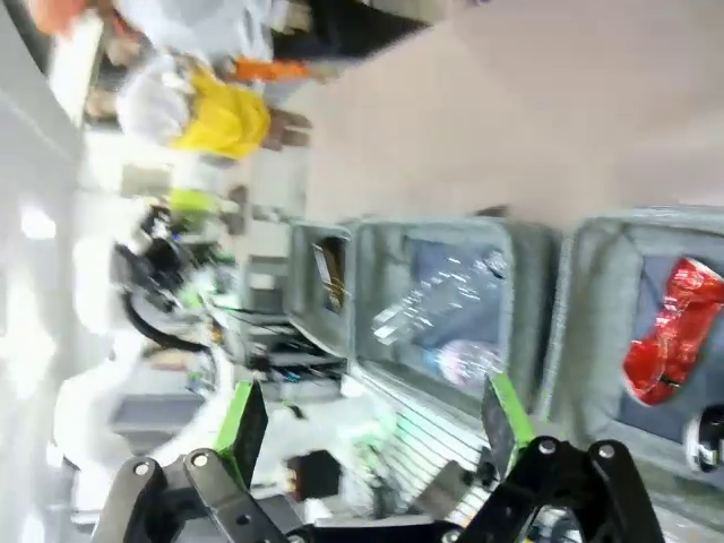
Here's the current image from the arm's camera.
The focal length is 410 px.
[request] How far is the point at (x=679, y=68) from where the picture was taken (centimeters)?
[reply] Approximately 26.8 centimeters
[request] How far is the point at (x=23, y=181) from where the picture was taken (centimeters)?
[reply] Approximately 285.6 centimeters
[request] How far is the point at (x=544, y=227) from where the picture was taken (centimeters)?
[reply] Approximately 42.7 centimeters
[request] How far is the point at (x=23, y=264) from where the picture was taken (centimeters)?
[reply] Approximately 298.7 centimeters
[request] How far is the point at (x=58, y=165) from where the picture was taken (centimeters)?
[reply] Approximately 374.0 centimeters
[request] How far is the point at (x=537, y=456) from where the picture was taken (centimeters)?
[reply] Approximately 9.1 centimeters
